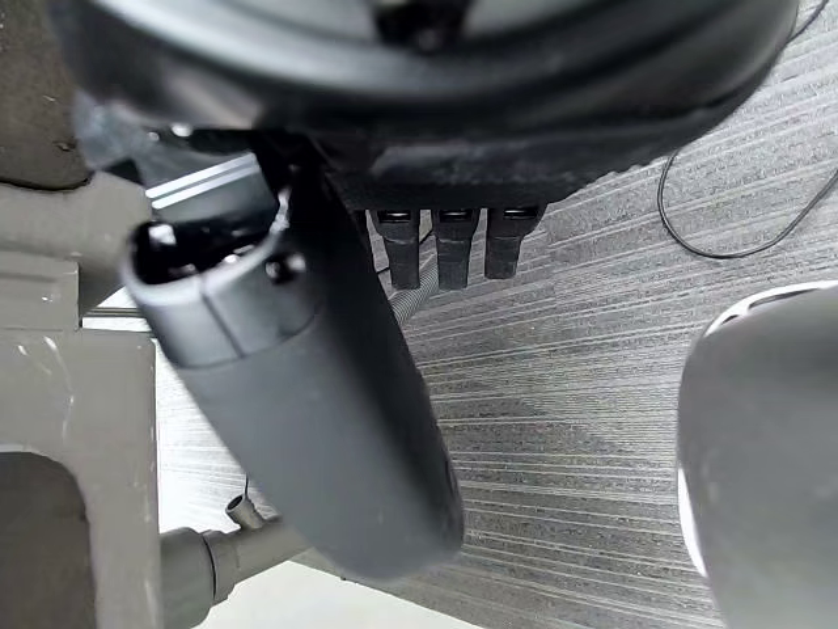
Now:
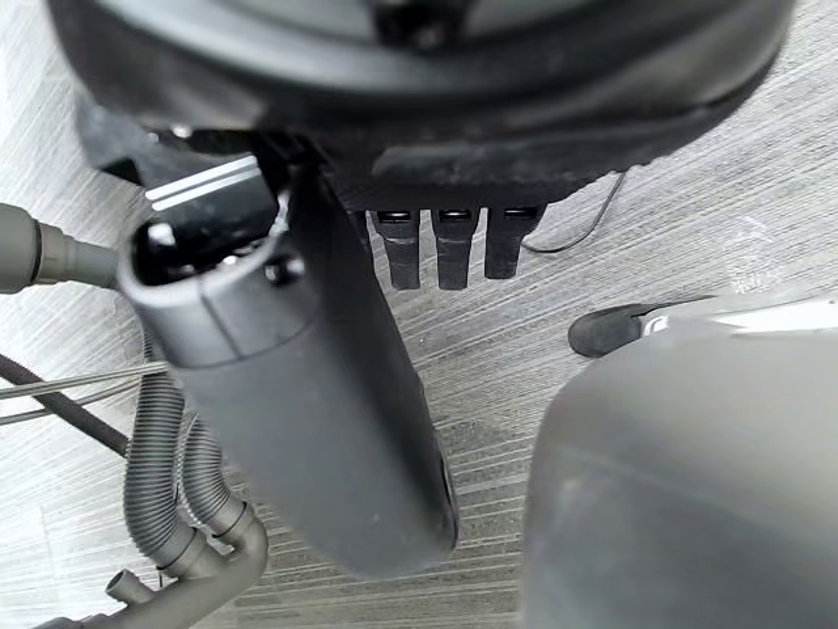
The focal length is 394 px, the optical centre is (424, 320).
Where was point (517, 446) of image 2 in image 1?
[623, 462]
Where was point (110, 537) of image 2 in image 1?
[211, 442]
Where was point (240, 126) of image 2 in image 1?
on the gripper
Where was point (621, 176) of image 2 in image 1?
[832, 181]
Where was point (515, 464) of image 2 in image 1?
[615, 480]
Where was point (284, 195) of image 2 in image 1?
on the gripper
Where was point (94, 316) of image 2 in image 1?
hidden
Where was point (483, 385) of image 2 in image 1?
[596, 389]
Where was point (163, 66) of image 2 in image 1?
on the gripper
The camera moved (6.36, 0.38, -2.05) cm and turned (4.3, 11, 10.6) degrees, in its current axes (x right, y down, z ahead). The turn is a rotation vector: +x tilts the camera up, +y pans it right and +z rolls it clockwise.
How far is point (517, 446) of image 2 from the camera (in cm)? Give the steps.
In image 1: (623, 462)
Lens distortion: small
Without the rotation = (623, 462) rotated by (-4.3, -11, -10.6) degrees = (563, 453)
Shift in x = 563 - 517 = 46 px
Pixels from centre = 563 - 424 = 139 px
Depth = (focal length × move right - pixels from centre × move ahead) / shift = (394 × 6.36 - 139 × (-2.05)) / 46 = (2505.84 - (-284.95)) / 46 = 2790.79 / 46 = 60.7 cm
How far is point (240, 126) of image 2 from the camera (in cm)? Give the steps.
In image 1: it moves with the camera, so can't triangulate
Estimated depth ≈ 4.7 cm
